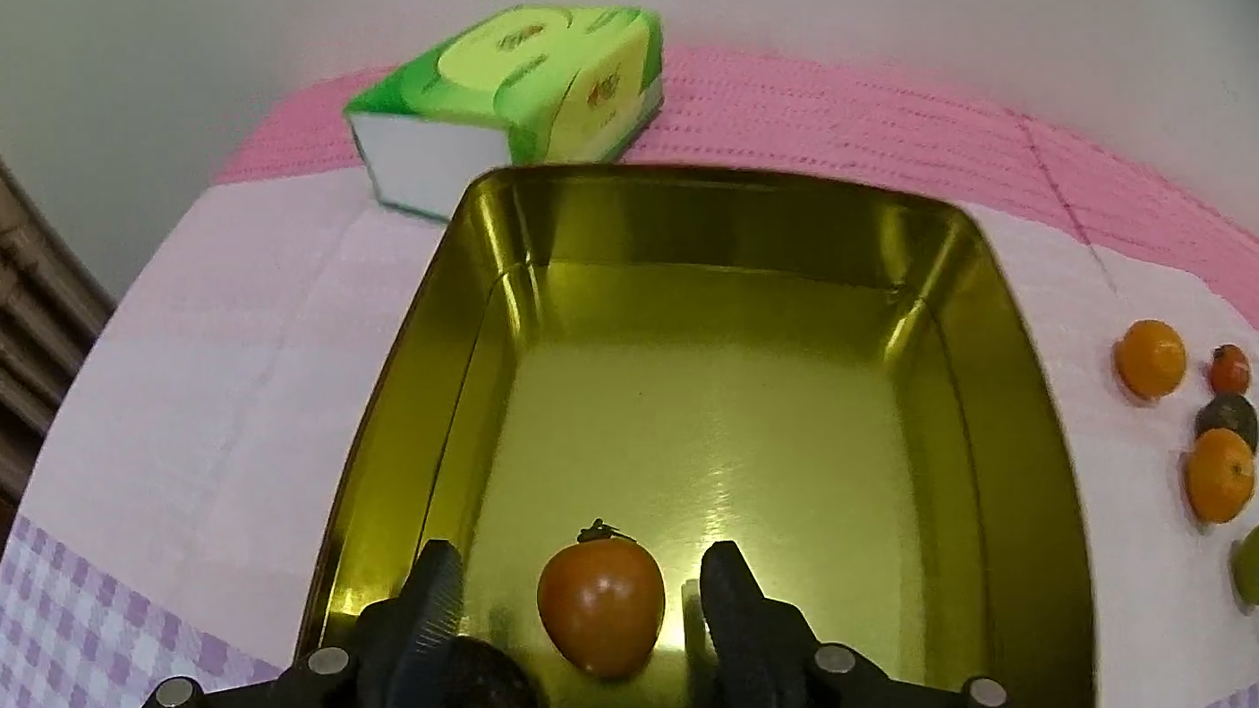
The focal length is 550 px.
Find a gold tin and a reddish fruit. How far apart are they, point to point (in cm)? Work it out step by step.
Gold tin: pixel (1033, 448), depth ~ 11.4 cm
Reddish fruit: pixel (600, 602), depth ~ 12.0 cm
Offset in the image plane ~ 12.4 cm
Depth offset = 12.0 - 11.4 = 0.6 cm
Straight-line distance = sqrt(offset in the image plane**2 + depth offset**2) = sqrt(12.4**2 + 0.6**2) = 12.4 cm
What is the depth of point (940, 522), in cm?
14.3
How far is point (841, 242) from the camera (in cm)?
17.5
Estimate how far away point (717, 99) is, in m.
0.281
